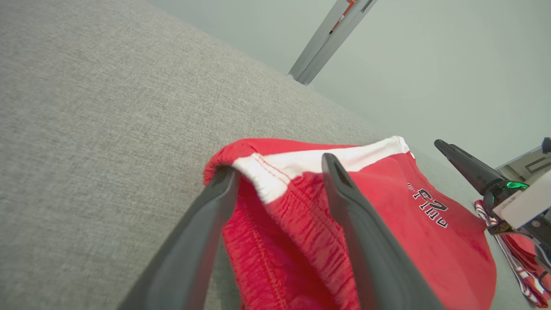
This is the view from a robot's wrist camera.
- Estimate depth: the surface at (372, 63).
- 584 mm
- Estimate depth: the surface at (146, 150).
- 125 mm
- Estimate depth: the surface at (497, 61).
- 561 mm
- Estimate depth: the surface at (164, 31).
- 210 mm
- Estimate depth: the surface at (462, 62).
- 569 mm
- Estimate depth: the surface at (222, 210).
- 76 mm
